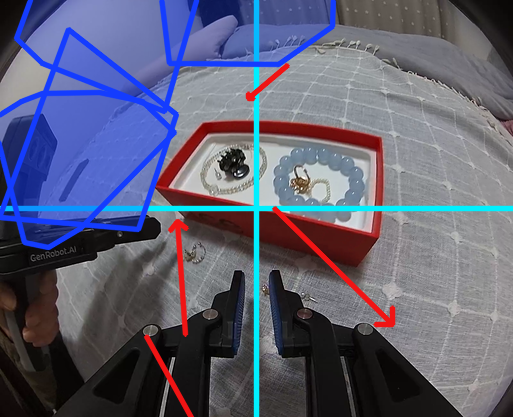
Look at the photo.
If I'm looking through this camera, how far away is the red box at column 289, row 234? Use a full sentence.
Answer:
In camera coordinates, the red box at column 289, row 234 has a depth of 13.5 centimetres.
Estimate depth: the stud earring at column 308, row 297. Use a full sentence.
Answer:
The range from the camera to the stud earring at column 308, row 297 is 13.8 centimetres.
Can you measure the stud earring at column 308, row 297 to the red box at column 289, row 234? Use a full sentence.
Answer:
A straight line from the stud earring at column 308, row 297 to the red box at column 289, row 234 would be 5.0 centimetres long.
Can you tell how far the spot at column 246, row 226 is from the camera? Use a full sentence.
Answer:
The range from the camera to the spot at column 246, row 226 is 15.4 centimetres.
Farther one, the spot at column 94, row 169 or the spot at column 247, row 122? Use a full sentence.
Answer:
Seen from the camera, of the spot at column 94, row 169 and the spot at column 247, row 122 the further one is the spot at column 94, row 169.
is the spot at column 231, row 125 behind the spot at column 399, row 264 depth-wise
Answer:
Yes
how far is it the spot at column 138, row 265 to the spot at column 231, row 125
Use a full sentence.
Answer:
The straight-line distance between the spot at column 138, row 265 and the spot at column 231, row 125 is 18.1 centimetres.
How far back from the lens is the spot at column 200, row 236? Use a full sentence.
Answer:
The scene depth at the spot at column 200, row 236 is 18.9 centimetres.
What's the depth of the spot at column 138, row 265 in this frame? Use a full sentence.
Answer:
Looking through the camera, the spot at column 138, row 265 is about 18.8 centimetres away.
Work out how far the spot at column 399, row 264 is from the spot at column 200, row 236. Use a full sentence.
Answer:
The distance separating the spot at column 399, row 264 and the spot at column 200, row 236 is roughly 18.4 centimetres.
